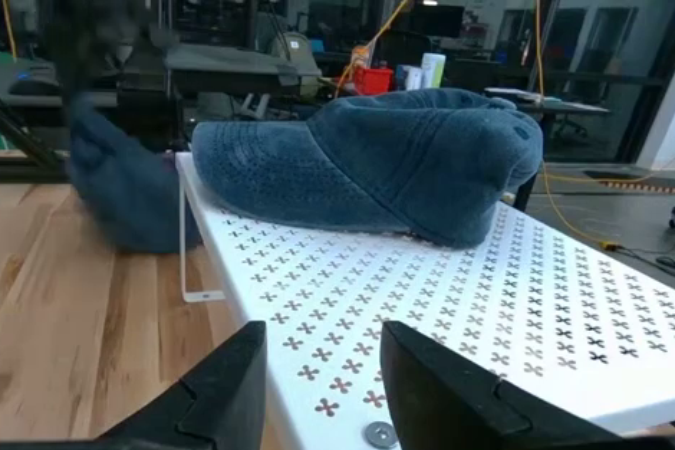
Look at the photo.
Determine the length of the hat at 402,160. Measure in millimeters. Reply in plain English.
Measured end to end, the hat at 402,160 is approximately 189 mm.
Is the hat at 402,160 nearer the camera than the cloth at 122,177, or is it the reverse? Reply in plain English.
Of the two, the hat at 402,160 and the cloth at 122,177, the one nearest the camera is the hat.
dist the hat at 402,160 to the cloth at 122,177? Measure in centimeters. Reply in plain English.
Straight-line distance, the hat at 402,160 to the cloth at 122,177: 30.9 cm.
